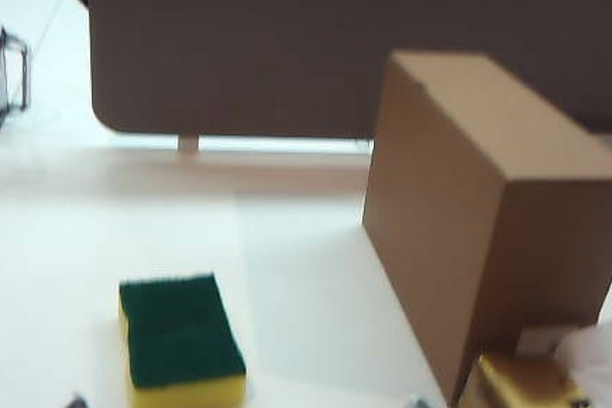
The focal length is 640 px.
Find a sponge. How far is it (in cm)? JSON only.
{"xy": [184, 359], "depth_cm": 40.3}
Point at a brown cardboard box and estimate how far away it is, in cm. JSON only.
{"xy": [501, 211], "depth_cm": 36.6}
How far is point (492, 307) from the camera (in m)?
0.397
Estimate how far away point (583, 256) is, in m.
0.390
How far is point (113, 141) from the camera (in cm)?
72.9
